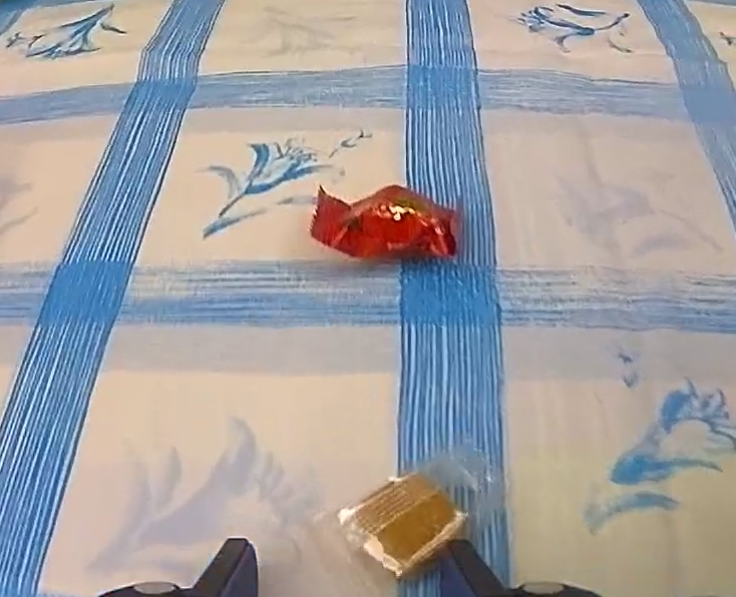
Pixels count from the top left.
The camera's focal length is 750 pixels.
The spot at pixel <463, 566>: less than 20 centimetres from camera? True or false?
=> true
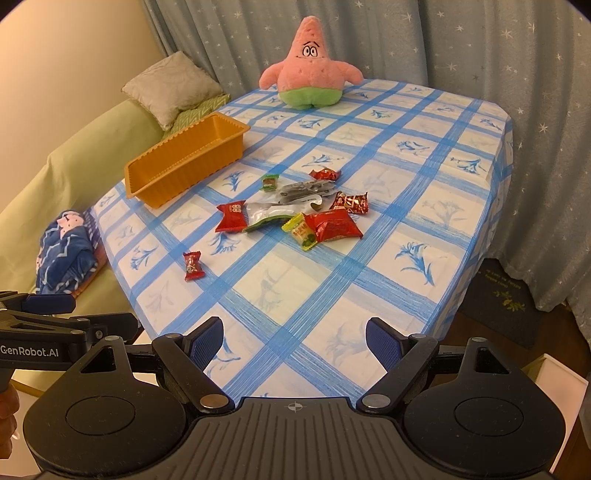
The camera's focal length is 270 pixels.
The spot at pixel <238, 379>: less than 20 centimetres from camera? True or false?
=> false
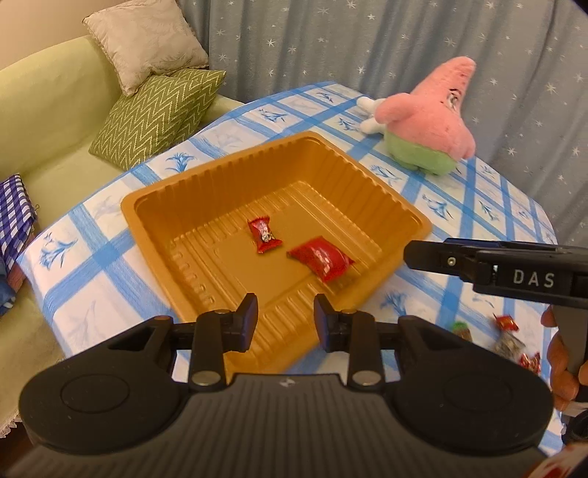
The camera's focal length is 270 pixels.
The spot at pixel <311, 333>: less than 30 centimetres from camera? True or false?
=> true
